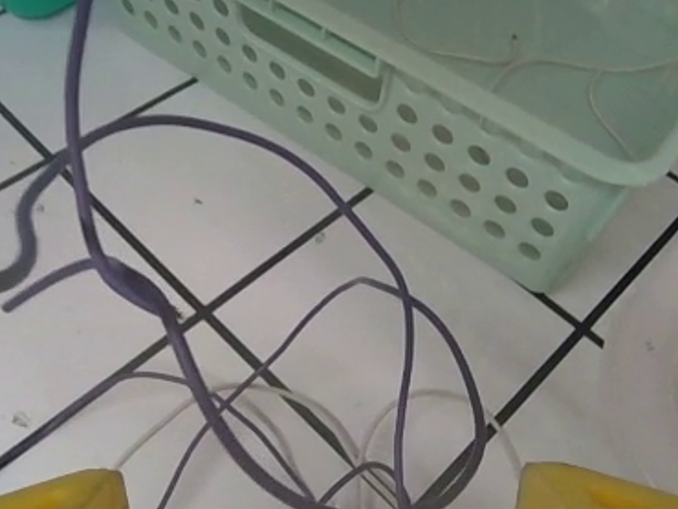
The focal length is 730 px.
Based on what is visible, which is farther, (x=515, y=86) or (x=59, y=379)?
(x=515, y=86)

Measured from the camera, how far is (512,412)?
9.94 inches

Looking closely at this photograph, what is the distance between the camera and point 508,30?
0.376 metres

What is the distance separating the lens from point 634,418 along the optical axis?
13.9 centimetres

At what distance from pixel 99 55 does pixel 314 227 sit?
141 millimetres

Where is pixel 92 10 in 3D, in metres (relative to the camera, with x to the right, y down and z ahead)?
(-0.124, -0.123, 0.355)

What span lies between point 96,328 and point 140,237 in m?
0.042

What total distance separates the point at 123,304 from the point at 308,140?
10.4 centimetres

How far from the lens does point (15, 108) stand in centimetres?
31.0

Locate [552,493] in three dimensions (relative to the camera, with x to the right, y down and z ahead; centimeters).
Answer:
(2.4, 2.7, 8.2)

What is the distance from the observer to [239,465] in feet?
0.757

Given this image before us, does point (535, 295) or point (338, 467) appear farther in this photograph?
point (535, 295)

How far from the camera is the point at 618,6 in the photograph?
0.399 metres

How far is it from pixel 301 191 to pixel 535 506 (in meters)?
0.224

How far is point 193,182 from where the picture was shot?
297 mm

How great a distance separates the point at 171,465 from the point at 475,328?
0.389 feet

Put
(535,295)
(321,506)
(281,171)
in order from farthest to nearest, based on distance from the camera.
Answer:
(281,171), (535,295), (321,506)

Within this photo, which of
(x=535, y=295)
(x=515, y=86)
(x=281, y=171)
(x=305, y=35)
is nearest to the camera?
(x=305, y=35)

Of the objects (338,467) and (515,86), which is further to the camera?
(515,86)

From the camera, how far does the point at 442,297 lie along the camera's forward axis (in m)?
0.277

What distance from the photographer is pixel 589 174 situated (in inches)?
8.31

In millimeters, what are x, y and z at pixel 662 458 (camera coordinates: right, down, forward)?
(59, 37, 134)
